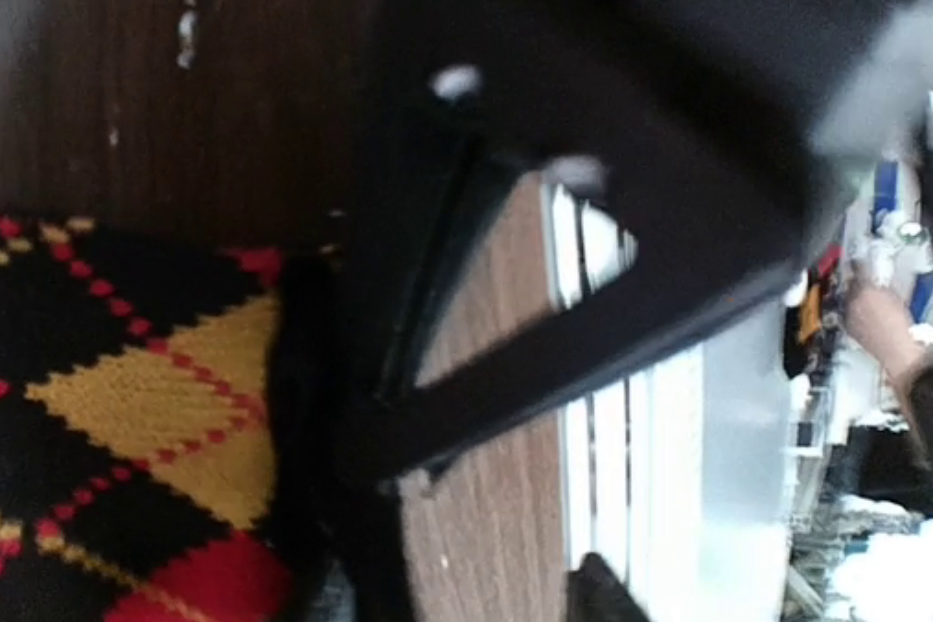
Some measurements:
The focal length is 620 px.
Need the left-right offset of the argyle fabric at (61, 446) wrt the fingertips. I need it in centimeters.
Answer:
5.2 cm to the left, more or less.
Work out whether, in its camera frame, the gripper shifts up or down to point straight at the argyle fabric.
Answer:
Should be up.
